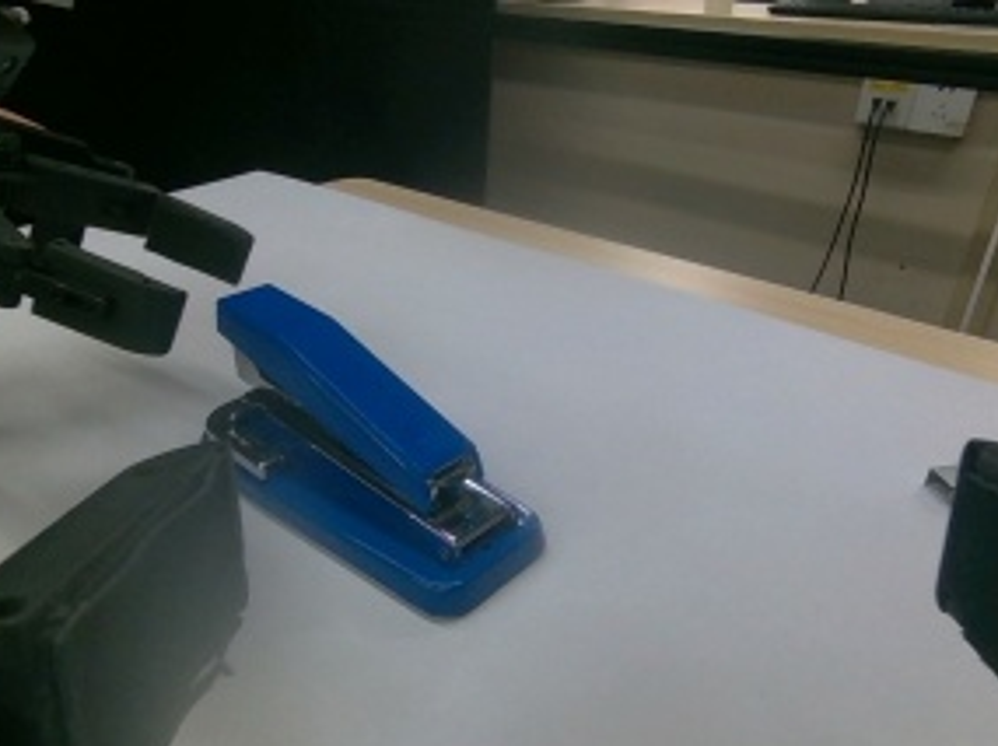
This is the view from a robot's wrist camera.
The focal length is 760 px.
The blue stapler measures 6 centimetres across.
